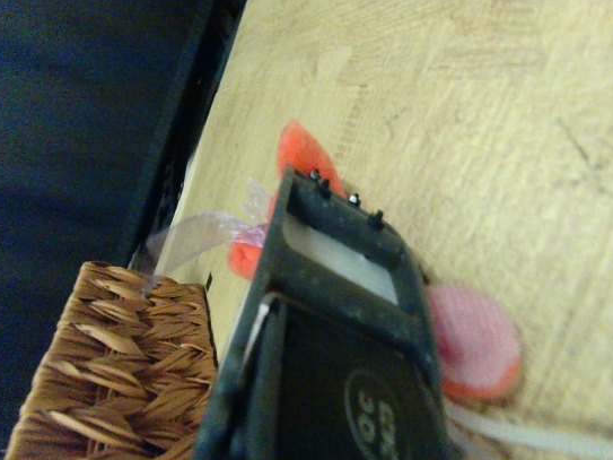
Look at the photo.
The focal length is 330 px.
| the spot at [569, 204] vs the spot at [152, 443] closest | the spot at [569, 204] |
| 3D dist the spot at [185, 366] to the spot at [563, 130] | 18.9cm |
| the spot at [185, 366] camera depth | 18.4cm |
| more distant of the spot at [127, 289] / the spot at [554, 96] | the spot at [127, 289] |
